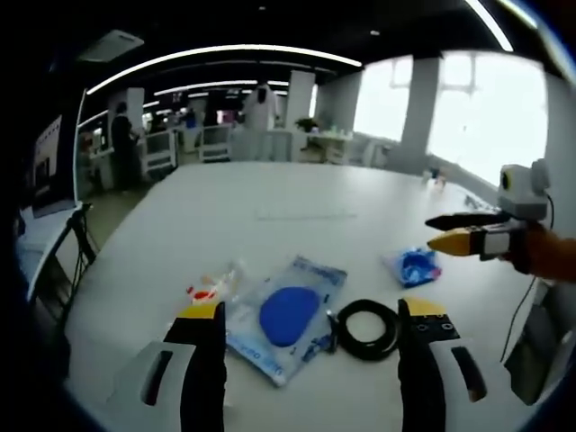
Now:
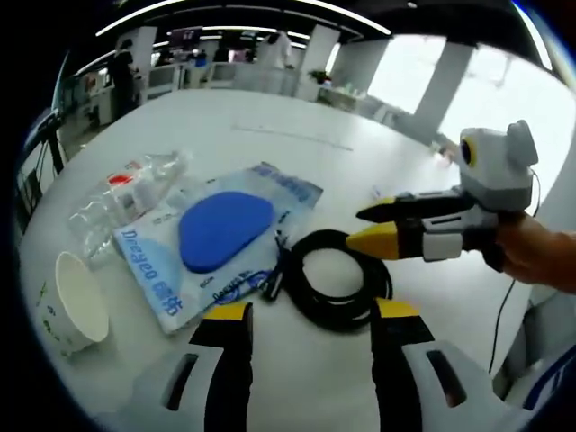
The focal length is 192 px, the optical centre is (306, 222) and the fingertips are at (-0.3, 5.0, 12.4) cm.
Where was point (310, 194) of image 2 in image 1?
[339, 278]
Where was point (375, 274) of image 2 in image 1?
[393, 322]
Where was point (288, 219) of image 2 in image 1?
[329, 299]
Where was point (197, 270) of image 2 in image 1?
[283, 345]
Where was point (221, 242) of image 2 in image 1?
[292, 324]
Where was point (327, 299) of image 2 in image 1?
[365, 343]
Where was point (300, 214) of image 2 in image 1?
[336, 294]
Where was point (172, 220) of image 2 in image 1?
[251, 316]
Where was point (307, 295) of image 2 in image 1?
[354, 344]
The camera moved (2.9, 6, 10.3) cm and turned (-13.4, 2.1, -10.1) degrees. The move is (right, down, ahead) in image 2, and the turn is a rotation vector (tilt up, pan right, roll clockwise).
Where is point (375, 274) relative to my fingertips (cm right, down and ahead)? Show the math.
In image 1: (393, 322)
Lens distortion: too large to triangulate
Estimated depth ≈ 18.3 cm
Right of the camera ≈ 7.1 cm
Down from the camera ≈ 5.4 cm
From the fingertips = (right, down, depth) − fingertips = (7.1, 5.4, 18.3) − (-0.3, 5.0, 12.4) = (7.4, 0.4, 5.9) cm
Between the fingers? no
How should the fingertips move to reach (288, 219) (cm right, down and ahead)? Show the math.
In image 1: (329, 299)
Lens distortion: too large to triangulate
Estimated depth ≈ 20.4 cm
Right of the camera = (x − centre x) × depth ÷ focal length = (288 − 306) × 20.4 ÷ 192 = -1.9 cm
Down from the camera = (y − centre y) × depth ÷ focal length = (219 − 222) × 20.4 ÷ 192 = -0.3 cm
From the fingertips = (right, down, depth) − fingertips = (-1.9, -0.3, 20.4) − (-0.3, 5.0, 12.4) = (-1.6, -5.3, 8.0) cm
Between the fingers? no
